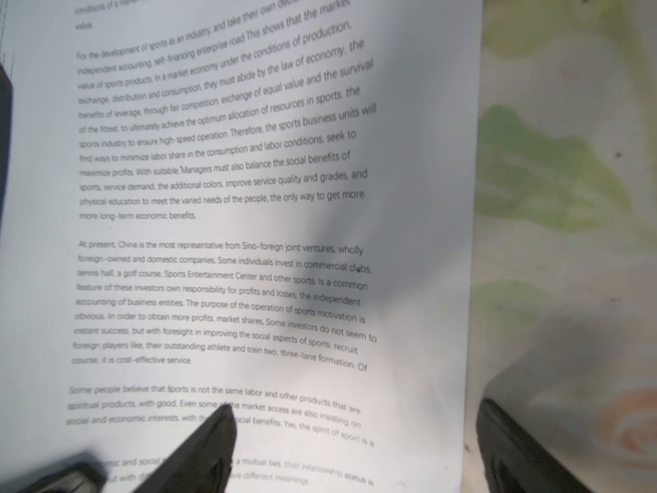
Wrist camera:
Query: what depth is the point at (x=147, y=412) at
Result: 14.5 centimetres
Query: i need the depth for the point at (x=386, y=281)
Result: 9.9 centimetres
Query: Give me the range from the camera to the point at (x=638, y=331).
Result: 6.5 centimetres
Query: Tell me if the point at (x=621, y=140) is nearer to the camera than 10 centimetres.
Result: yes
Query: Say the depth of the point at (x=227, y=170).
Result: 12.4 centimetres
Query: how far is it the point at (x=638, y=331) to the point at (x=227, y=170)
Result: 14.6 centimetres
